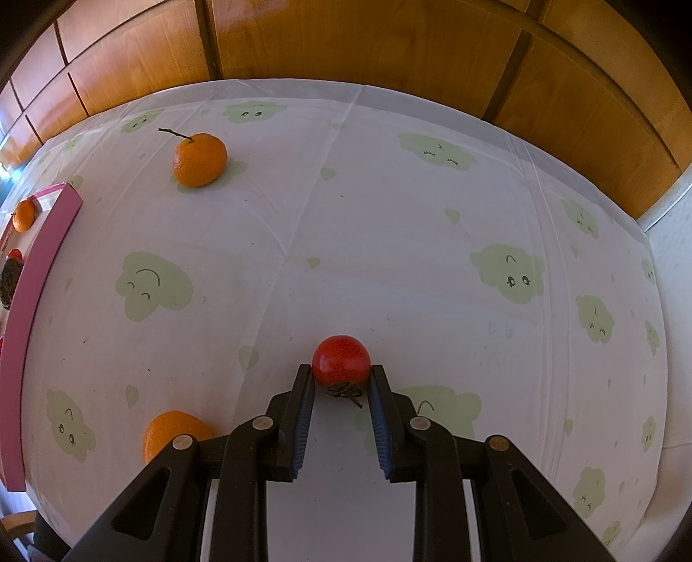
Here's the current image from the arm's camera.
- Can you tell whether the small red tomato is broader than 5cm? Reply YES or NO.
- NO
